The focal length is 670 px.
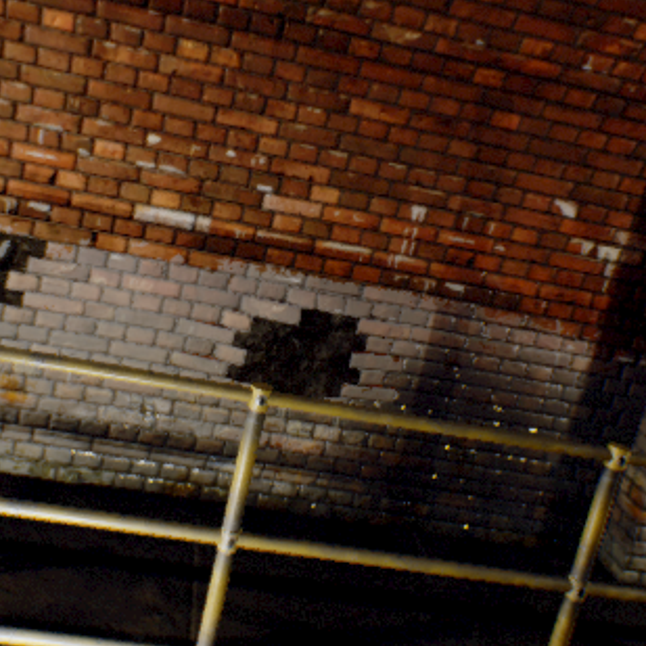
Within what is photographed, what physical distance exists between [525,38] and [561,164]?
2.31 ft

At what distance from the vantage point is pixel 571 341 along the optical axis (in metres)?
3.88

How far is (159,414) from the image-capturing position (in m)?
3.65

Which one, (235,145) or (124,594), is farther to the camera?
(235,145)

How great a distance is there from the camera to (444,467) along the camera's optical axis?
13.2ft

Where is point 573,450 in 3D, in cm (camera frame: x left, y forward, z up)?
(-83, 241, -41)

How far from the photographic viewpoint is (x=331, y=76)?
310 centimetres

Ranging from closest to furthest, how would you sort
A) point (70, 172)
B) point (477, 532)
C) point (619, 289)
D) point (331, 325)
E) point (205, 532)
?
point (205, 532)
point (70, 172)
point (331, 325)
point (619, 289)
point (477, 532)

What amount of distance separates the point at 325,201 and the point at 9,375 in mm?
1881

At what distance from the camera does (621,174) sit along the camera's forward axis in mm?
3531

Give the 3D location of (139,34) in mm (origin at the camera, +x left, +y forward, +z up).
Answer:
(858, 2906, 1347)

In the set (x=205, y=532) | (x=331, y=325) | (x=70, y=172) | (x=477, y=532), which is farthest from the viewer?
(x=477, y=532)

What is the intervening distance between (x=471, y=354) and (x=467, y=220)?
2.48ft

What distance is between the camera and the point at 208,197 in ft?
10.8

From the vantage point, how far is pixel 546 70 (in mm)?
3165

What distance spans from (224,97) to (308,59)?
44cm

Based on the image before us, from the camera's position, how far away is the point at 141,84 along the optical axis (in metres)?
3.03

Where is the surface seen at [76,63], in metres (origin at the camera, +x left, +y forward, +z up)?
(1.17, 2.94, 1.23)

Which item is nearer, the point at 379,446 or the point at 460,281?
the point at 460,281

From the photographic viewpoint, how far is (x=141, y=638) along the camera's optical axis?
2.79 metres

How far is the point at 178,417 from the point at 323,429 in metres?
0.80

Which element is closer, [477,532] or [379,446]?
[379,446]

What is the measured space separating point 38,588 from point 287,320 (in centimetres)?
163
